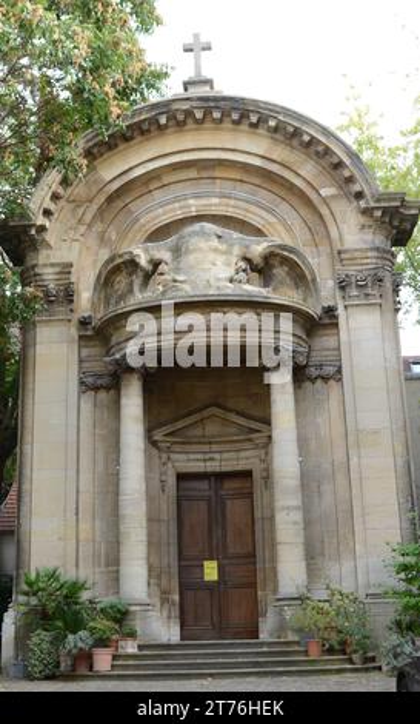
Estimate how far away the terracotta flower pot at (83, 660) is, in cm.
1290.6
